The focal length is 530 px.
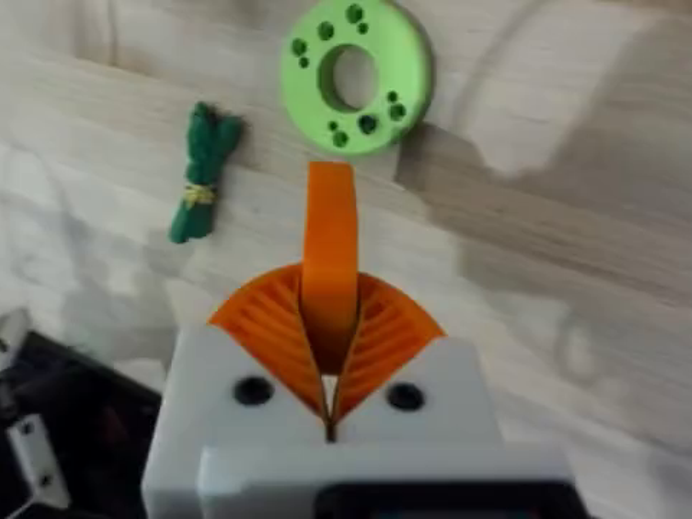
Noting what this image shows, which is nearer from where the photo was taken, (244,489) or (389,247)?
(244,489)

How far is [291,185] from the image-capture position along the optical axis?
35.8cm

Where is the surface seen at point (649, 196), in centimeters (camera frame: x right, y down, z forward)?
(15.7, -3.3, 28.1)

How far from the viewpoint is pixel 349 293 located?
166mm

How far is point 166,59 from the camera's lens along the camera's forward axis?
36.2 centimetres

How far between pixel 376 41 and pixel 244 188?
14.3cm

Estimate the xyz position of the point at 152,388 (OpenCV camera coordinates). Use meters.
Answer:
(-0.184, 0.123, 0.493)

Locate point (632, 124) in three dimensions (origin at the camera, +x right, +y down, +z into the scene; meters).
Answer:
(0.144, -0.068, 0.273)

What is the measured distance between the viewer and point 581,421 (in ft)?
1.102

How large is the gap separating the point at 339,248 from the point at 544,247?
0.597 ft

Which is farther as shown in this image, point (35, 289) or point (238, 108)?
point (35, 289)

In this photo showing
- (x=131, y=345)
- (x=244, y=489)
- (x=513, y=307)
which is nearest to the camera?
(x=244, y=489)

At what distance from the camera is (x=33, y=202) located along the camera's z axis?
0.466 meters

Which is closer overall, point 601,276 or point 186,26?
point 601,276

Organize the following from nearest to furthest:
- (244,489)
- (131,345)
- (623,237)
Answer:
(244,489) < (623,237) < (131,345)

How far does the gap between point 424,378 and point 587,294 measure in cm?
21.0

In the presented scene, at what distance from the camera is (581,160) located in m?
0.287

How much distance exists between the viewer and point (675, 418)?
31.3 cm

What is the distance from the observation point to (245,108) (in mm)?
352

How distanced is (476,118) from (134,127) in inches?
9.95

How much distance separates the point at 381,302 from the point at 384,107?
0.161 metres

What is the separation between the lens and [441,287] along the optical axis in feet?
1.122

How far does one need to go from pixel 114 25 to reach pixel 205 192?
5.45 inches
